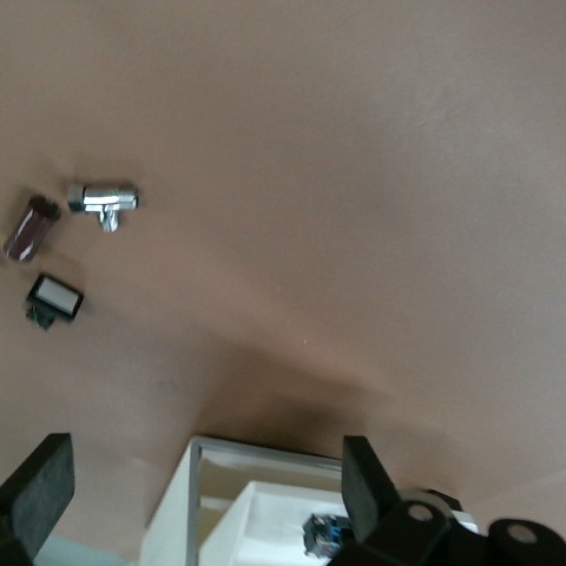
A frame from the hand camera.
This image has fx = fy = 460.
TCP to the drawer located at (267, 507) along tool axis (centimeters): 26.9
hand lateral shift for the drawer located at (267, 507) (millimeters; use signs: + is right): 40
